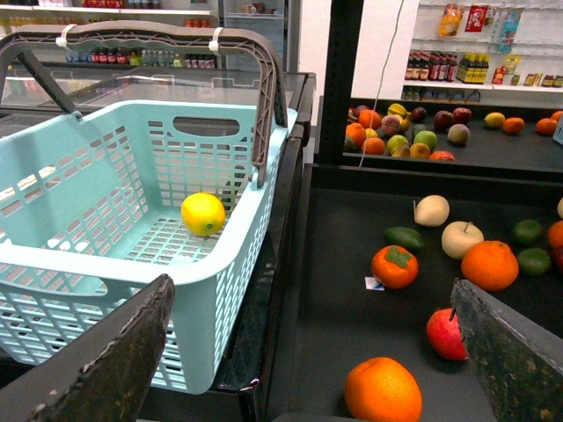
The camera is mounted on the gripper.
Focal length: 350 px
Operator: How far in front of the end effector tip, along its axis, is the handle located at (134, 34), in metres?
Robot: 0.264
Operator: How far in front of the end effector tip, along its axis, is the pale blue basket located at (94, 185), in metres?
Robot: 0.343
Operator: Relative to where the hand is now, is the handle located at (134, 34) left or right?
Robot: left
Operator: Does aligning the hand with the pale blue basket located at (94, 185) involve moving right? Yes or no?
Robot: No.
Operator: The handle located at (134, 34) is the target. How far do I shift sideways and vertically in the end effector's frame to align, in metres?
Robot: left by 0.136, then up by 0.054
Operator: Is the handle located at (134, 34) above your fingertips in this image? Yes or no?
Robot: Yes.
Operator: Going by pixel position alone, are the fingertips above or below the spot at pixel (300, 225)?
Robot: Below.
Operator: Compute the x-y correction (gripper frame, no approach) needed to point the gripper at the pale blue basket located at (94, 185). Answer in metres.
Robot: left by 0.256, then down by 0.128
